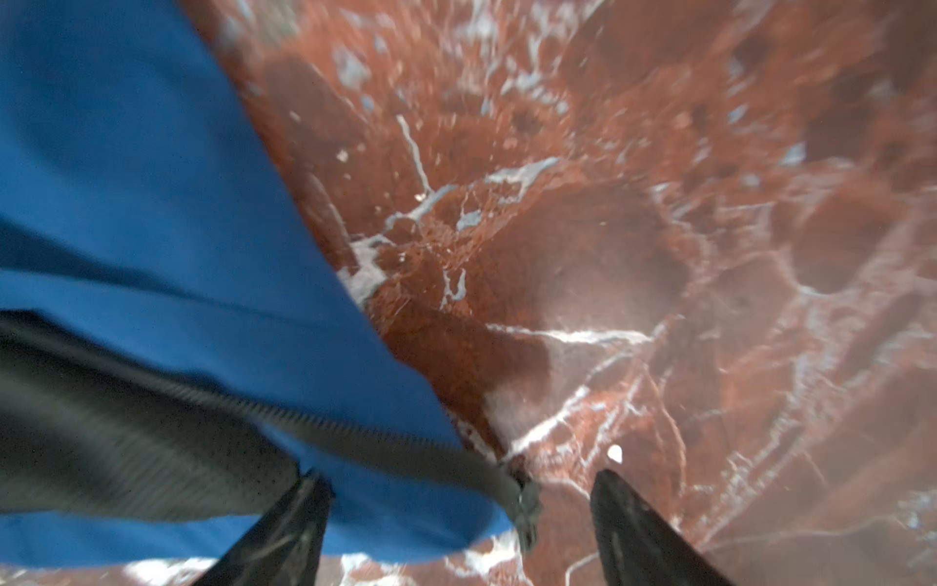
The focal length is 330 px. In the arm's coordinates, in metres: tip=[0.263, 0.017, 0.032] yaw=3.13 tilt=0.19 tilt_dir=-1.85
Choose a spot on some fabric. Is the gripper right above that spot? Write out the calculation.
Fabric: pixel (112, 247)
Where the gripper would land: (449, 423)
Error right in the picture ≈ -0.085 m
Error up in the picture ≈ 0.062 m
Picture right, in the arm's axes = (cos(yaw), sin(yaw)) = (cos(3.13), sin(3.13)) = (-1.000, 0.012)
Picture up, in the arm's axes = (-sin(yaw), cos(yaw)) = (-0.012, -1.000)
Move = error right × picture right + error up × picture up = -0.085 × (-1.000, 0.012) + 0.062 × (-0.012, -1.000) = (0.084, -0.063) m
Target = tip + move = (0.263, 0.017) + (0.084, -0.063) = (0.347, -0.046) m
Distance to move = √(0.084² + (-0.063)²) = 0.105 m
Lined up (within 0.02 m)? 0.105 ≥ 0.02, so no
